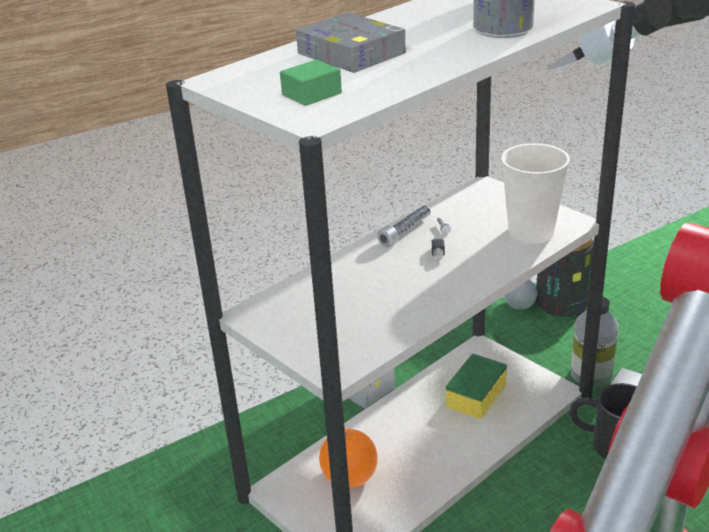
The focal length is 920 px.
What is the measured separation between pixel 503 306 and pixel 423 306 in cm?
54.6

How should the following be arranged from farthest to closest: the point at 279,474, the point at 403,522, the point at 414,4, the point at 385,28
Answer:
the point at 279,474, the point at 403,522, the point at 414,4, the point at 385,28

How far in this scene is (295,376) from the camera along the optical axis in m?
1.003

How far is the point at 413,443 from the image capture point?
4.299 feet

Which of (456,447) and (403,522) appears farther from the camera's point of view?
(456,447)

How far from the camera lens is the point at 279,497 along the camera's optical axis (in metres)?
1.238

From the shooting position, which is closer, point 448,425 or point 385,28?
point 385,28

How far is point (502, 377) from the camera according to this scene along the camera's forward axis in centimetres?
138.0

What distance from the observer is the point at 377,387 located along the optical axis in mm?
1400

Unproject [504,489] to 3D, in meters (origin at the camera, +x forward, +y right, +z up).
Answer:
(1.247, 0.203, -0.303)

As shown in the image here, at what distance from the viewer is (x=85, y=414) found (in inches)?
103.90

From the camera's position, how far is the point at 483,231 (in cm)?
122.4

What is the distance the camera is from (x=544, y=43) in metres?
0.990

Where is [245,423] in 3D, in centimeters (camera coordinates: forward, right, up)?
(138.7, -16.5, -23.7)

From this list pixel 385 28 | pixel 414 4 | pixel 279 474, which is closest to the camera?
pixel 385 28

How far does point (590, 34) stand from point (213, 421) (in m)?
1.555

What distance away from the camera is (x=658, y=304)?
1584mm

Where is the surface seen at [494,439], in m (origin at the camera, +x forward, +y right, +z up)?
(1.309, 0.199, -0.246)

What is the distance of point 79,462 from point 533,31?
6.259 feet

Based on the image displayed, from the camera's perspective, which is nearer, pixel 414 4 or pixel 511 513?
pixel 414 4

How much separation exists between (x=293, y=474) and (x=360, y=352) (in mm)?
329

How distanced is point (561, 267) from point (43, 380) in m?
1.830

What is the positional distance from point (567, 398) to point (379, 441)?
0.291 metres
